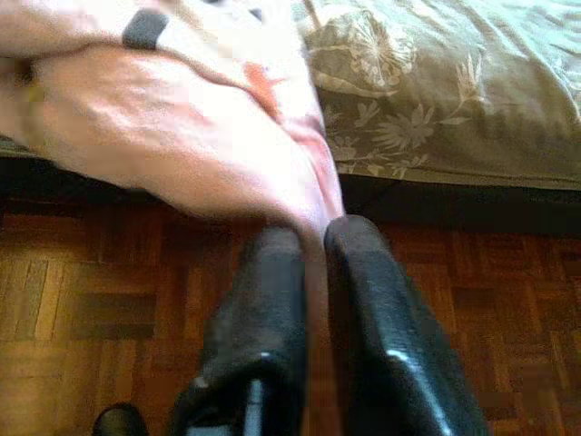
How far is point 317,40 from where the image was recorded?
40.4 cm

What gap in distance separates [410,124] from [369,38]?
13.4 cm

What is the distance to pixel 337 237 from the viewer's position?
84mm

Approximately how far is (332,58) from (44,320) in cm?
60.9

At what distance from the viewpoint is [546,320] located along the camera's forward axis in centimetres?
92.8

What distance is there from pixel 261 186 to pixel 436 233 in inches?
34.87

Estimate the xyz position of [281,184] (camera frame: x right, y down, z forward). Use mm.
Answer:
(-1, -8, 98)

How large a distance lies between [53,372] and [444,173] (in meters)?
0.726

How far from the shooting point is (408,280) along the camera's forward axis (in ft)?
0.220

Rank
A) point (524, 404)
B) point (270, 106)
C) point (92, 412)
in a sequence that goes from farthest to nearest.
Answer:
point (524, 404)
point (92, 412)
point (270, 106)

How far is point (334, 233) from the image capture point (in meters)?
0.085

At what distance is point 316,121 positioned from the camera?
0.482 feet

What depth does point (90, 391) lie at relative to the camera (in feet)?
1.958

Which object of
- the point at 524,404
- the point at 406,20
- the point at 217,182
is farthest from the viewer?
the point at 524,404

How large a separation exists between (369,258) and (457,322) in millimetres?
910

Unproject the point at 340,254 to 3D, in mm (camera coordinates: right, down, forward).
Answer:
(11, 9, 77)

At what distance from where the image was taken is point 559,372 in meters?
0.901

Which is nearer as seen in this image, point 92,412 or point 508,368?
point 92,412

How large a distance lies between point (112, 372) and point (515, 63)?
78.9cm

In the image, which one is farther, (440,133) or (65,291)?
(65,291)

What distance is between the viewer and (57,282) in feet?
2.059

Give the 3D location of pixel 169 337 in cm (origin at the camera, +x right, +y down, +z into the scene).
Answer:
(-21.0, 22.2, 65.3)

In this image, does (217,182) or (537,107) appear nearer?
(217,182)
